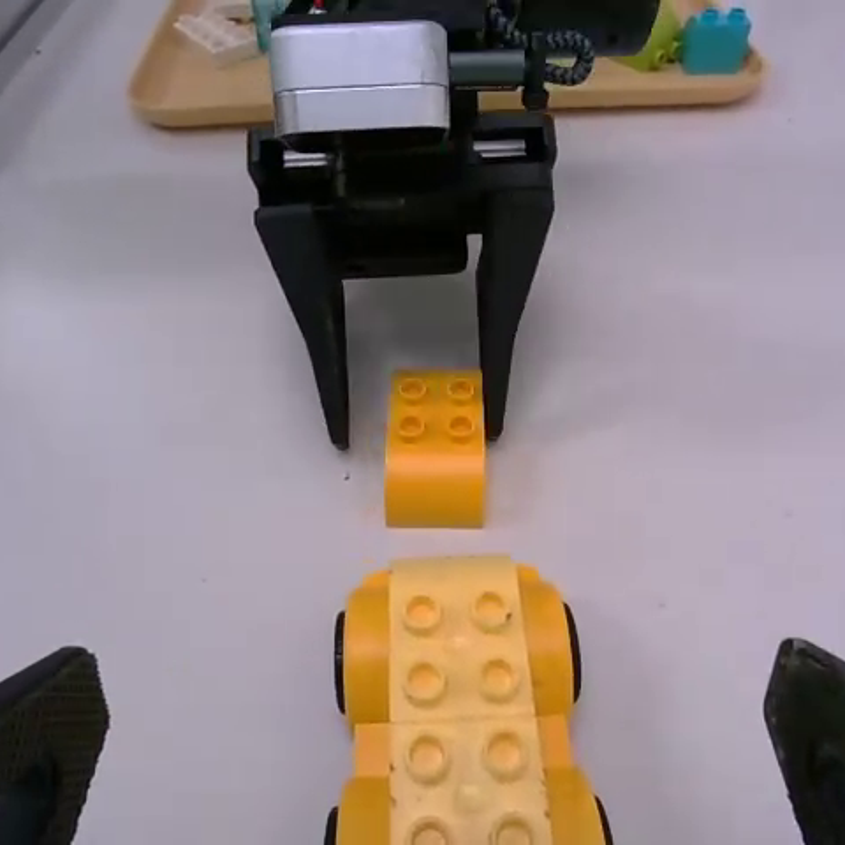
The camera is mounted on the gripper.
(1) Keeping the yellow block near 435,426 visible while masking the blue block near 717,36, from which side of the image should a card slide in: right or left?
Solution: right
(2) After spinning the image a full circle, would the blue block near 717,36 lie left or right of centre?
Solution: right
